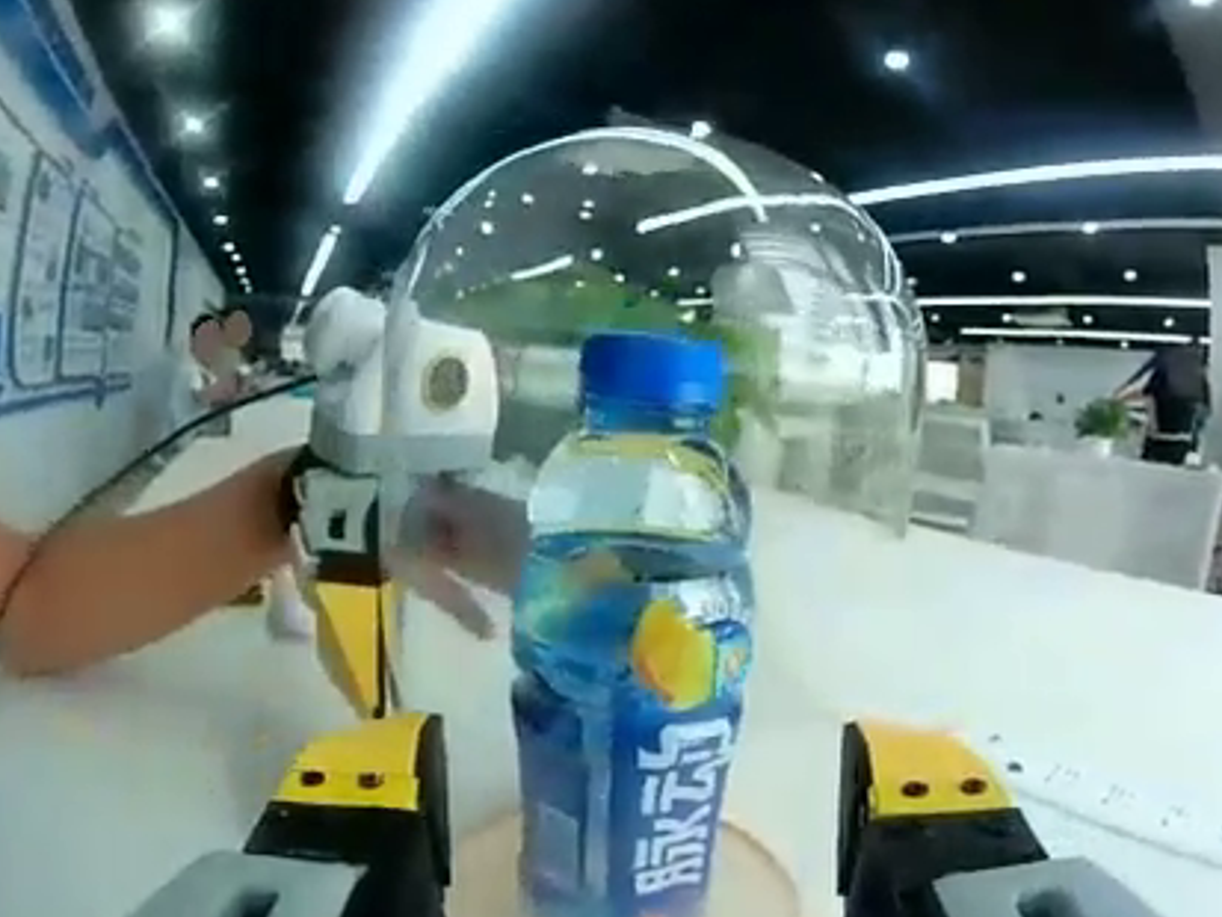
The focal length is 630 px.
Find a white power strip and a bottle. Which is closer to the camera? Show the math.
White power strip: pixel (1040, 773), depth ≈ 27.9 cm
Bottle: pixel (637, 581), depth ≈ 14.8 cm
Depths: 14.8 < 27.9
Closer to the camera: bottle
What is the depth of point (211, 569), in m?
0.27
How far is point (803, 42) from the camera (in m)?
2.68
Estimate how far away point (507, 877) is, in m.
0.20
